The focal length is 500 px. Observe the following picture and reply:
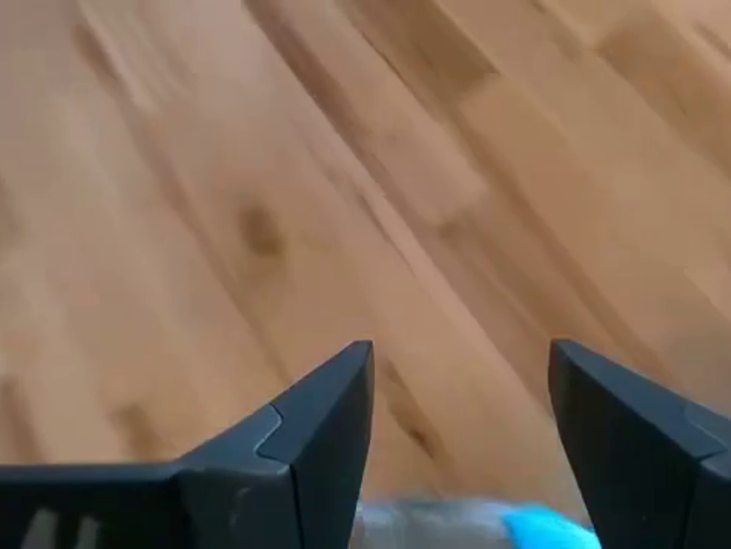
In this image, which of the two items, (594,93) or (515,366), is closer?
(515,366)

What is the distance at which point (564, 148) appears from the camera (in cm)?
23.5

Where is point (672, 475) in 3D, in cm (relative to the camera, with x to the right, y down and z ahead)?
(3.9, 2.6, 5.9)

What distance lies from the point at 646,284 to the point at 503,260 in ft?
0.213

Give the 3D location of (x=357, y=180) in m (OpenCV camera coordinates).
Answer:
(-0.003, -0.049, 0.263)

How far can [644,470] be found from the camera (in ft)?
0.213

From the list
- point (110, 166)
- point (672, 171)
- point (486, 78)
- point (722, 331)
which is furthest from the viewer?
point (110, 166)

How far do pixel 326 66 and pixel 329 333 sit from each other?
0.153 metres

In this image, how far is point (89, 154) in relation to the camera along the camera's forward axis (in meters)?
0.318

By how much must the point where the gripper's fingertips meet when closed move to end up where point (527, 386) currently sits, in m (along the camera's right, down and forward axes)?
(0.049, 0.030, 0.105)

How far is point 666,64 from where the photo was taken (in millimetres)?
232

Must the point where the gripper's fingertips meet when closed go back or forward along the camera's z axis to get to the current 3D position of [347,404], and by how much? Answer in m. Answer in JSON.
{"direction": "back", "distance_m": 0.026}

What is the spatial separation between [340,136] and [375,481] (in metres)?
0.176

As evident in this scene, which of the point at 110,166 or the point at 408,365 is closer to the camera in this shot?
the point at 408,365

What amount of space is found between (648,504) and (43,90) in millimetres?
400

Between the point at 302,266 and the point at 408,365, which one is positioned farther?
the point at 302,266

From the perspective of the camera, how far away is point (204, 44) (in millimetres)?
316

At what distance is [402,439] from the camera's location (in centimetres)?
22.2

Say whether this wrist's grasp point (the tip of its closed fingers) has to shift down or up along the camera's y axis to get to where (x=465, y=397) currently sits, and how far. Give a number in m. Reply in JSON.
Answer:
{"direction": "down", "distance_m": 0.036}

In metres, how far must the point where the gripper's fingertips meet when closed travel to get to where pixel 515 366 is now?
0.120

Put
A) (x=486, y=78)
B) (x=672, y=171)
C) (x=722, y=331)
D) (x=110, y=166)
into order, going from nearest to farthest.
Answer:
(x=722, y=331)
(x=672, y=171)
(x=486, y=78)
(x=110, y=166)

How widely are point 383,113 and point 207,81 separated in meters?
0.114

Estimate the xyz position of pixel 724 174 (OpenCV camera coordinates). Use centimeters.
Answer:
(16.6, -4.6, 21.1)

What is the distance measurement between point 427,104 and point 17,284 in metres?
0.254

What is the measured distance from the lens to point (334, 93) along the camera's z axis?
281 millimetres

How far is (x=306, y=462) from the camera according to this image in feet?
0.208

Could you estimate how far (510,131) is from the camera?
0.246 meters
